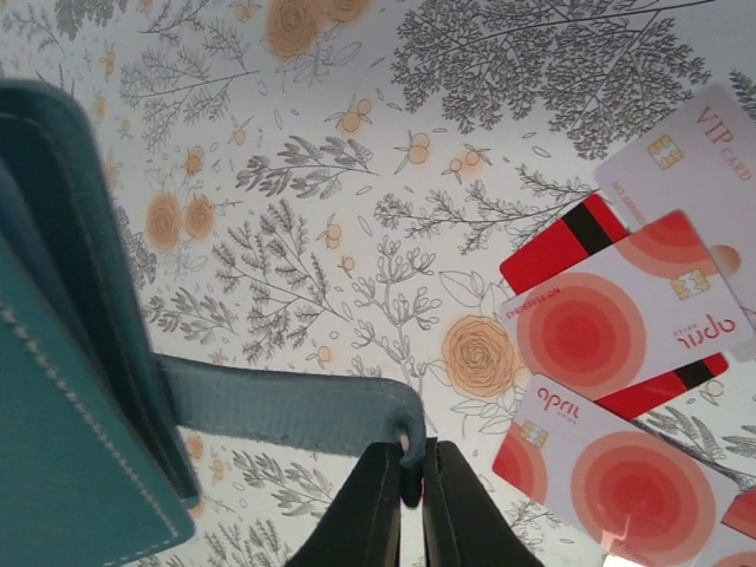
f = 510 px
**For the part of the teal card holder at pixel (50, 406) to be deleted by the crop, which half of the frame should be trimmed off, right or left?**
left

**Does hugging the left side of the frame give more or less clearance from the teal card holder at pixel (50, 406) than hugging the right side?**
less

